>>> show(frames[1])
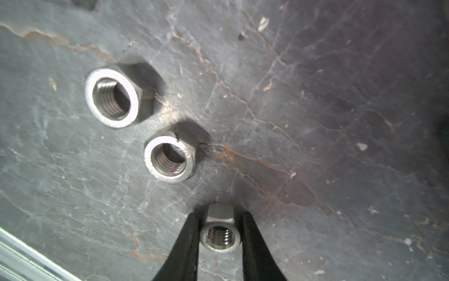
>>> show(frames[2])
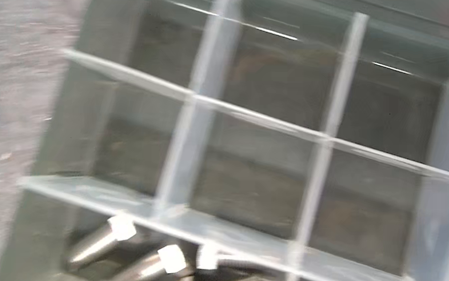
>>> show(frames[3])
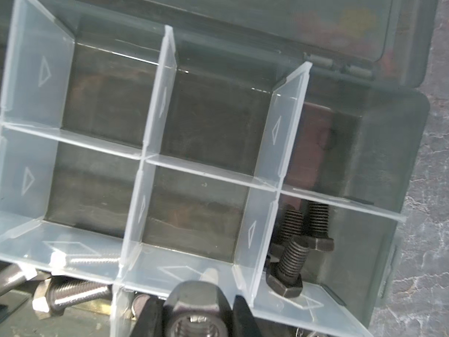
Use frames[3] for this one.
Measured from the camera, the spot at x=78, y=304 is 6.4 inches away.
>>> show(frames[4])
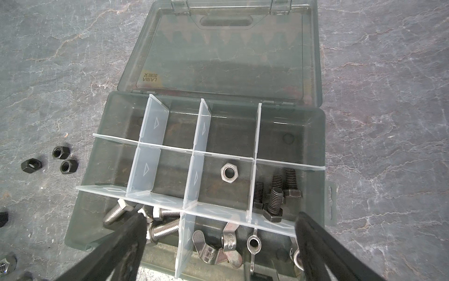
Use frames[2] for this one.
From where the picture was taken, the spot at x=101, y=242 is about 8.7 inches away.
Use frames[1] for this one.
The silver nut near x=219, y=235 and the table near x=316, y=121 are 3.1 inches apart.
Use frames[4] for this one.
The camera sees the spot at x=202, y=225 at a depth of 8.5 inches.
